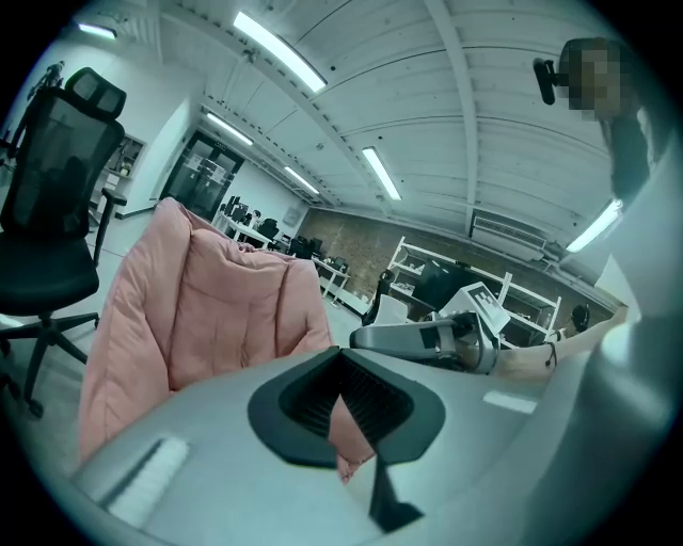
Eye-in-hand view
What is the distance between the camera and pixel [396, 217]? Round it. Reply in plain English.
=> About 4.1 m from the camera.
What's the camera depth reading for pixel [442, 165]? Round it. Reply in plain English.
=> It's 2.0 m away.
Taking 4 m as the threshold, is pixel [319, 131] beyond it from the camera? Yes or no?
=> no
